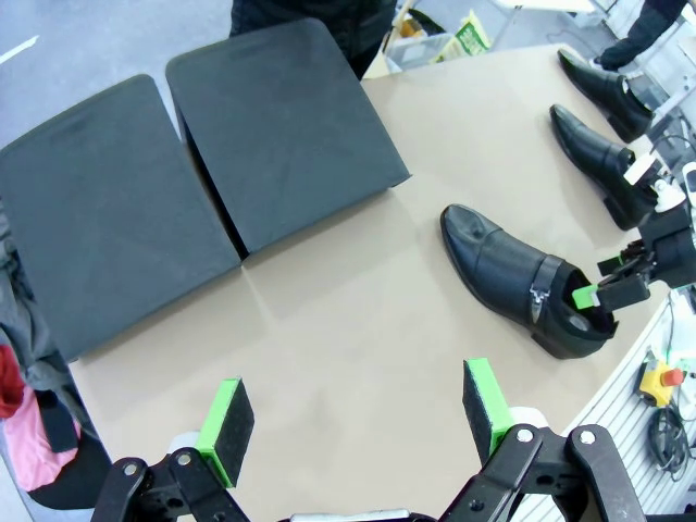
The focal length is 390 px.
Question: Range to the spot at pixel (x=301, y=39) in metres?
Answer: 0.438 m

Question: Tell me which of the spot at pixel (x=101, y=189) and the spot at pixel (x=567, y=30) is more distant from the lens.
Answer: the spot at pixel (x=567, y=30)

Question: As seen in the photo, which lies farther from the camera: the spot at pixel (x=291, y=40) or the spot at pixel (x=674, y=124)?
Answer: the spot at pixel (x=674, y=124)

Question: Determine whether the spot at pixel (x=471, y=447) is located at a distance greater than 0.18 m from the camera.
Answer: yep

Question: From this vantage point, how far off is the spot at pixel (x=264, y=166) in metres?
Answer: 0.409 m

